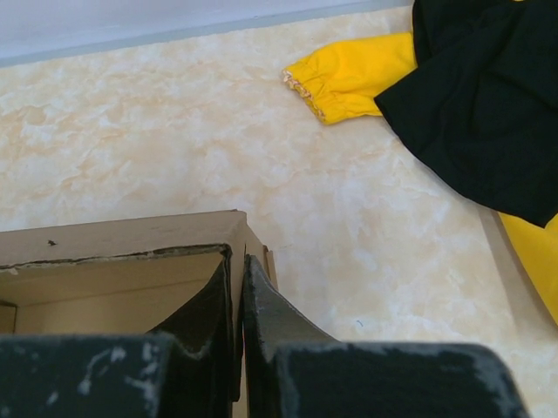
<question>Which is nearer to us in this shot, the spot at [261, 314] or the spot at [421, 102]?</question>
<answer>spot at [261, 314]</answer>
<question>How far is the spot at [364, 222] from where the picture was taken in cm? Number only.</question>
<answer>36.5</answer>
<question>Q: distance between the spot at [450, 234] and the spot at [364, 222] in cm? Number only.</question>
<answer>7.8</answer>
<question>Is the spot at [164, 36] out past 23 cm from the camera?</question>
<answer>Yes</answer>
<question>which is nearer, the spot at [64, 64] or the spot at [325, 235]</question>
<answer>spot at [325, 235]</answer>
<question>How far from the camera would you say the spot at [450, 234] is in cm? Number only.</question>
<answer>35.8</answer>
